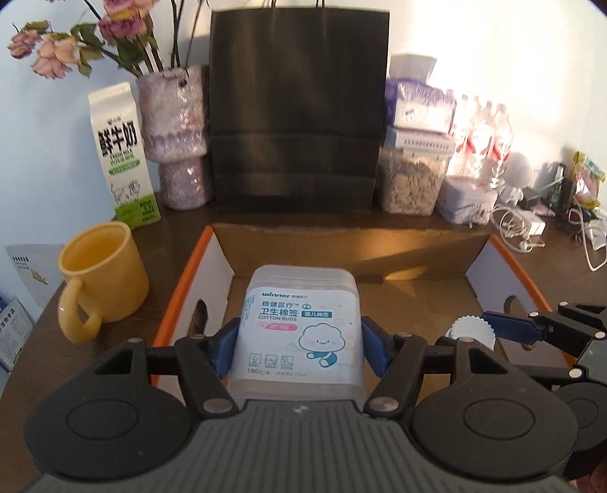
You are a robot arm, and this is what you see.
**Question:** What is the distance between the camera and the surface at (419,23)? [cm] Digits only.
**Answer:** 35.2

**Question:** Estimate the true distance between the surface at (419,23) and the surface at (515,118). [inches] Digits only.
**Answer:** 11.9

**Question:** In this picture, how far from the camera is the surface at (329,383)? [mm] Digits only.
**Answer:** 104

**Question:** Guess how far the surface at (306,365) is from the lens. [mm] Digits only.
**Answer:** 110

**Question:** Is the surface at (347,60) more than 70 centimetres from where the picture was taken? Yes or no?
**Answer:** No.

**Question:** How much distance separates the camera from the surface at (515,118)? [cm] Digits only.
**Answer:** 44.3

